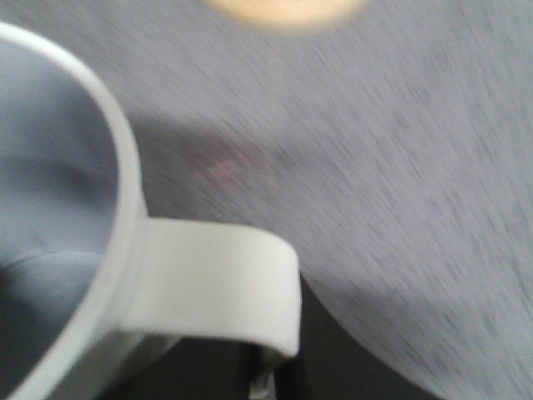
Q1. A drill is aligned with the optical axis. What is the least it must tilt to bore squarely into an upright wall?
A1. 62°

